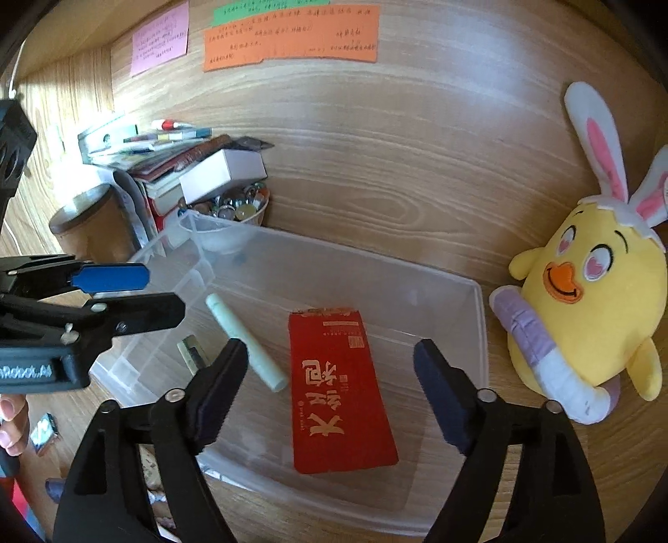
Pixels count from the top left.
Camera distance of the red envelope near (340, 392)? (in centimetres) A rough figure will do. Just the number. 14
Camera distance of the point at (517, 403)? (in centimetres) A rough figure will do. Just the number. 16
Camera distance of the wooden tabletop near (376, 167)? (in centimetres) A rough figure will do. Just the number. 24
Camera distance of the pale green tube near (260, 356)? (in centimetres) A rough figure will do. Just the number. 18
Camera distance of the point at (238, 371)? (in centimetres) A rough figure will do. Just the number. 10
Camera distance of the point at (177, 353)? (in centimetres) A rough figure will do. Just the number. 19
